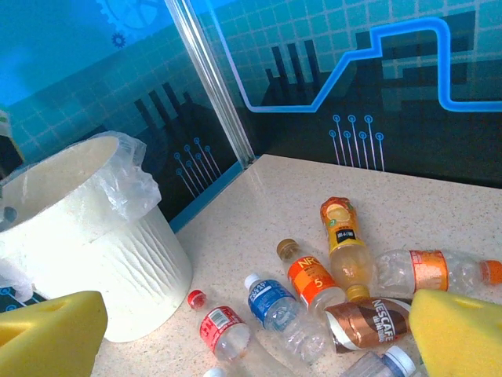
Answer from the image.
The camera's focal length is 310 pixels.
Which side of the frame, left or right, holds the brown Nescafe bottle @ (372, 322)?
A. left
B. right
B

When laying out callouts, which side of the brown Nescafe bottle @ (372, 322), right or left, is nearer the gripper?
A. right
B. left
B

